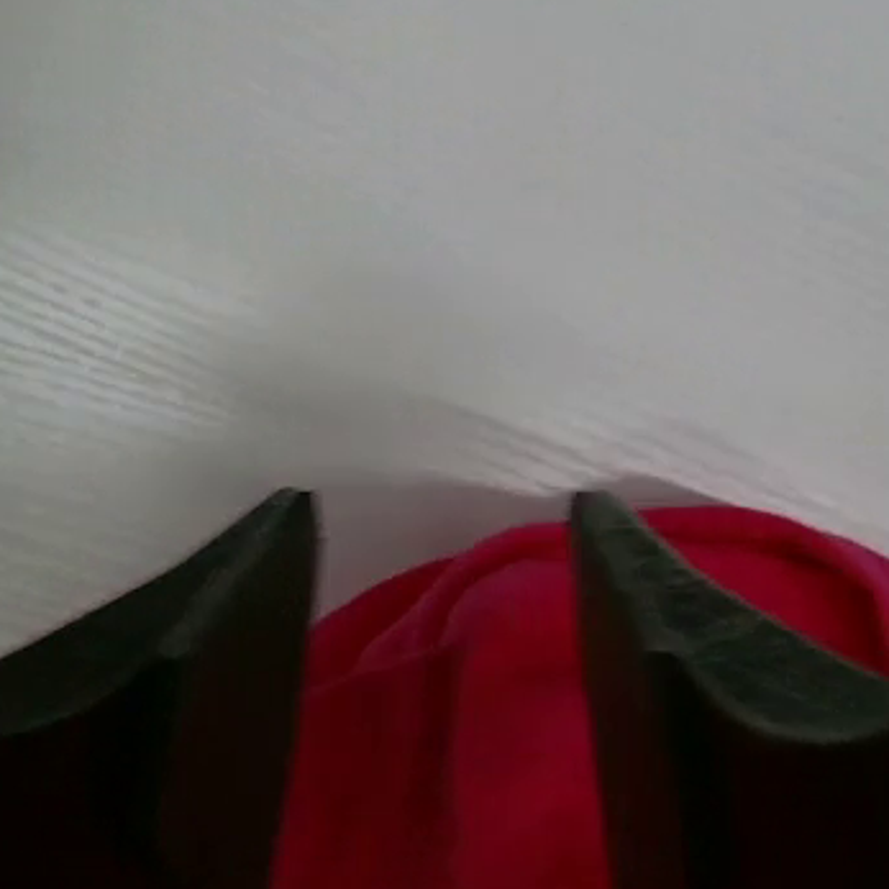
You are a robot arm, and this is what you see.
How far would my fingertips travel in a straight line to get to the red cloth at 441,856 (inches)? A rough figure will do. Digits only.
3
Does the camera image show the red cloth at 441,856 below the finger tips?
yes
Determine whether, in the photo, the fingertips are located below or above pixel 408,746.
above
